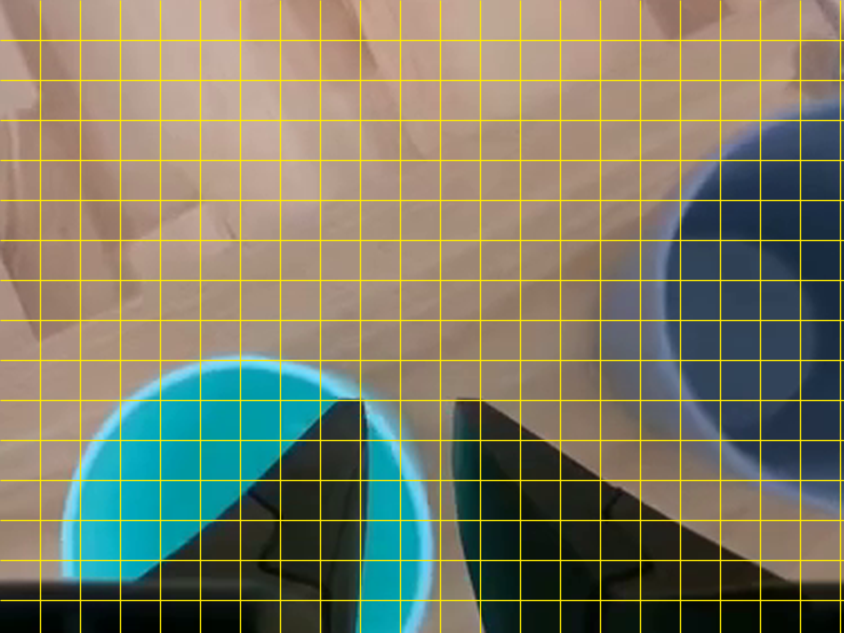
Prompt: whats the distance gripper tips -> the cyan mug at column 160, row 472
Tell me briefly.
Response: Estimated at 11.2 cm.

